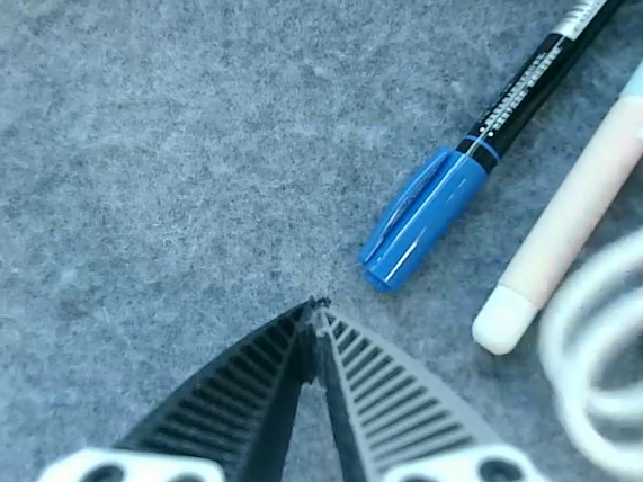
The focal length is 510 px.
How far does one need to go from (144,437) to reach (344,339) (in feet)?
0.146

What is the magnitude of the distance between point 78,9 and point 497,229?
0.147 metres

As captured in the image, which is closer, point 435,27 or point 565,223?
point 565,223

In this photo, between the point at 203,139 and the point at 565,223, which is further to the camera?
the point at 203,139

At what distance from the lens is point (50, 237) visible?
6.07 inches

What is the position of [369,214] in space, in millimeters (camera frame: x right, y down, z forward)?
(13, -7, 140)

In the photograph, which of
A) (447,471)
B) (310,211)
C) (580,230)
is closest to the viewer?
(447,471)

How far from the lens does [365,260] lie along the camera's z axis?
13.4cm

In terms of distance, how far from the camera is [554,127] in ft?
0.440

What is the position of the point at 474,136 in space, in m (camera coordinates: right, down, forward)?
(0.040, -0.028, 0.133)

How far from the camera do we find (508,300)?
0.124m

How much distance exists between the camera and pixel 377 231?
13.5 cm

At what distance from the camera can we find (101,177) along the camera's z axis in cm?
15.4

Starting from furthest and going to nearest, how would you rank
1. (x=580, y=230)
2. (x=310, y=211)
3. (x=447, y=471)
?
(x=310, y=211) > (x=580, y=230) > (x=447, y=471)

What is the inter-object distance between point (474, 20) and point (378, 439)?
11.6 centimetres

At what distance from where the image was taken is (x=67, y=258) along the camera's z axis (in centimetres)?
15.2

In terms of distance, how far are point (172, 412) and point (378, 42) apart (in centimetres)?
11.2

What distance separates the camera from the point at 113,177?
6.05 inches

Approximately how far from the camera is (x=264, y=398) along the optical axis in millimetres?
97

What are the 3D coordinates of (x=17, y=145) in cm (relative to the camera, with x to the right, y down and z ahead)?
(-9.5, -3.0, 16.1)

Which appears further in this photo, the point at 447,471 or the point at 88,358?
the point at 88,358

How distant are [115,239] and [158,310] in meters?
0.025
